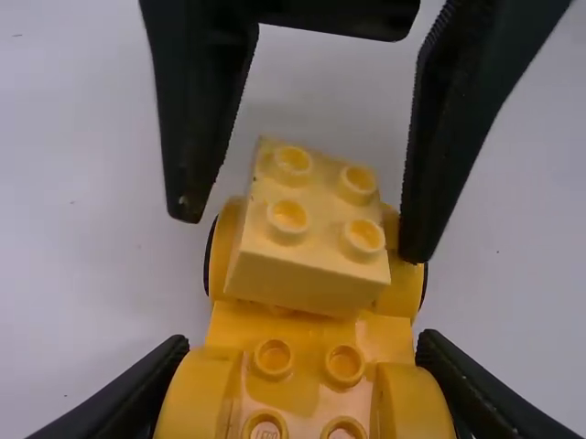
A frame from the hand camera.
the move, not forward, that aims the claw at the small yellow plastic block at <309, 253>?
Right: 0.1 centimetres and up: 3.5 centimetres.
